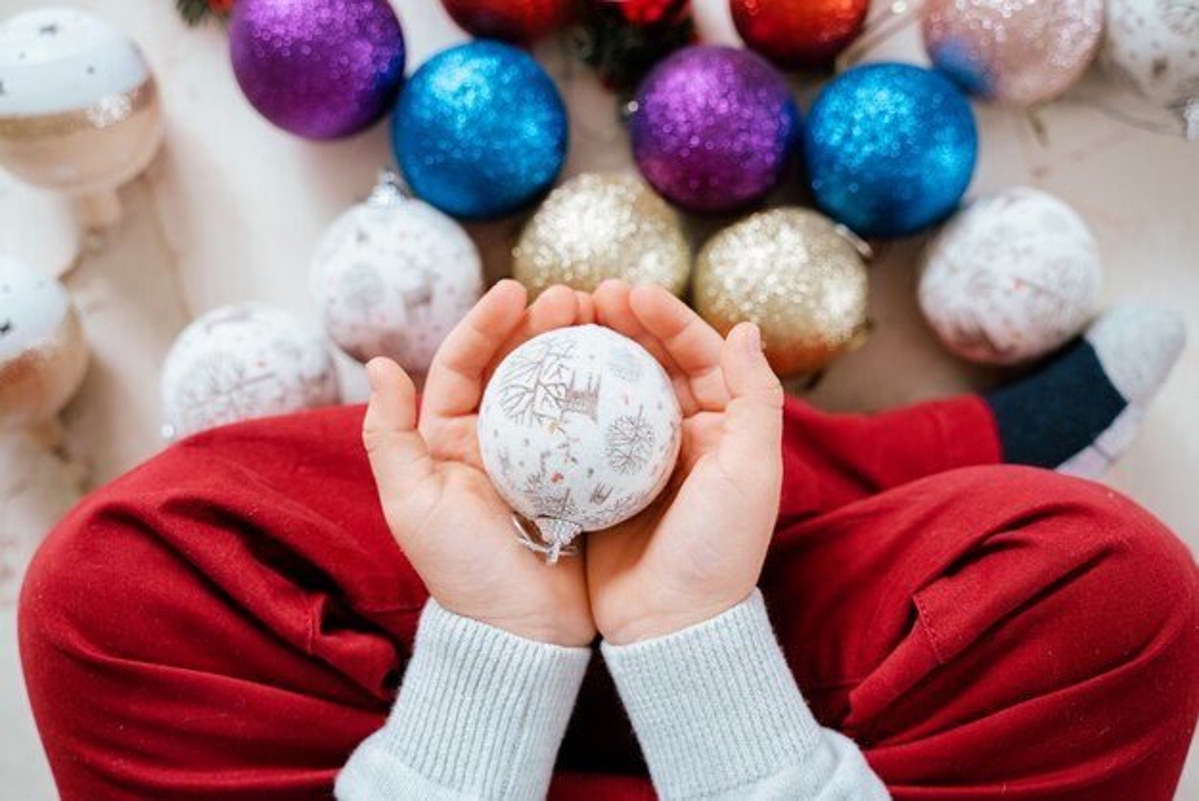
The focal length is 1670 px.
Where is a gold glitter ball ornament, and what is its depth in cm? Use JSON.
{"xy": [786, 286], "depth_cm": 57.4}
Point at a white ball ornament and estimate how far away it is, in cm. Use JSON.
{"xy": [579, 432], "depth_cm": 46.1}
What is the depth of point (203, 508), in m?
0.53
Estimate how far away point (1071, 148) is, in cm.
64.1
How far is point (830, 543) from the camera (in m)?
0.57
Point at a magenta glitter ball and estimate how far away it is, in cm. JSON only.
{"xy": [713, 127], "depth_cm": 57.0}
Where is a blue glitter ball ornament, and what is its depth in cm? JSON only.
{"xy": [889, 148], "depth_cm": 56.9}
